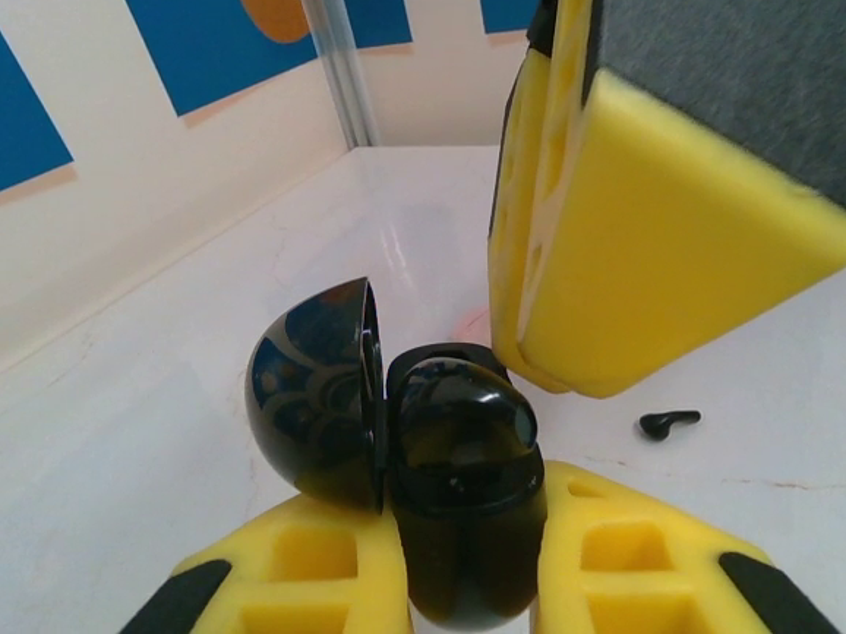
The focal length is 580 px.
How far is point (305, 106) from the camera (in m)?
0.803
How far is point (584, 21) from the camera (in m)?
0.073
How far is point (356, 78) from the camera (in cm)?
83.8
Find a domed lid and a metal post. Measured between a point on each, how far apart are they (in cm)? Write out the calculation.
Domed lid: at (319, 393), depth ~ 6.7 cm
Metal post: at (341, 63), depth ~ 82.7 cm
Offset across the image ~ 36.3 cm
Depth offset = 82.7 - 6.7 = 76.0 cm
Straight-line distance = sqrt(offset across the image**2 + depth offset**2) = sqrt(36.3**2 + 76.0**2) = 84.2 cm
